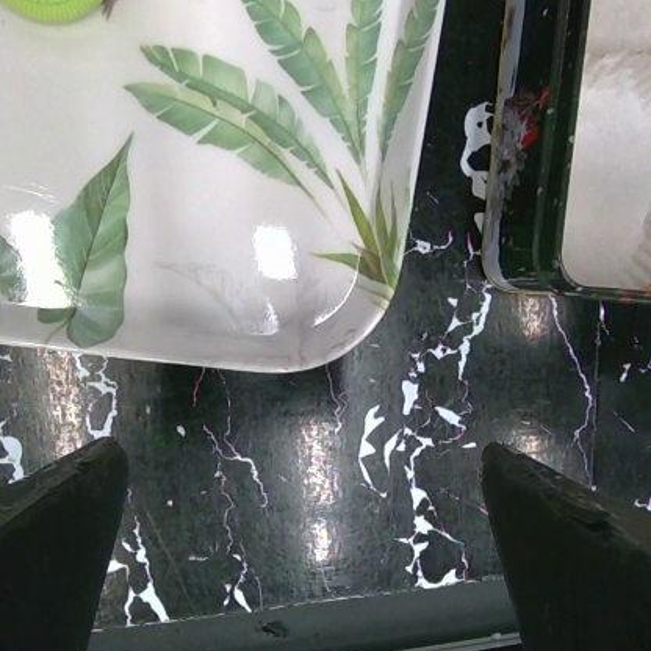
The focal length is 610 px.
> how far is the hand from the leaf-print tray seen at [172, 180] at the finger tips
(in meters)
About 0.12 m.
